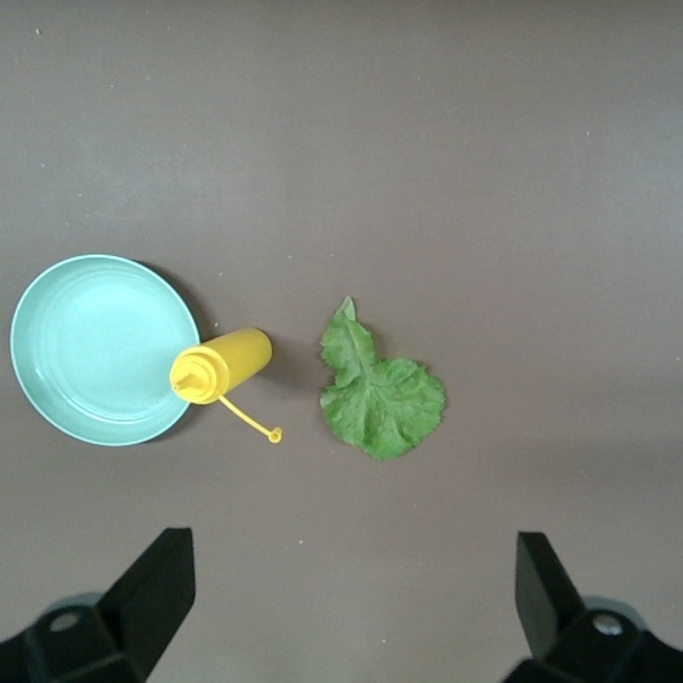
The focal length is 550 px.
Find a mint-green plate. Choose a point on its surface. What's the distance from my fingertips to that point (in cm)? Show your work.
Where the fingertips would meet: at (359, 544), depth ~ 16.4 cm
Mint-green plate: at (100, 327), depth ~ 57.5 cm
Forward = object depth - fingertip depth = 57.5 - 16.4 = 41.1 cm
Right of the fingertips ~ -30.0 cm
Down from the fingertips ~ -7.7 cm
Total distance = sqrt(forward**2 + right**2 + down**2) = sqrt(41.1**2 + (-30.0)**2 + (-7.7)**2) = 51.5 cm
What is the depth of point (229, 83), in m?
0.536
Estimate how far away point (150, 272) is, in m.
0.540
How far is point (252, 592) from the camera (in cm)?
62.4
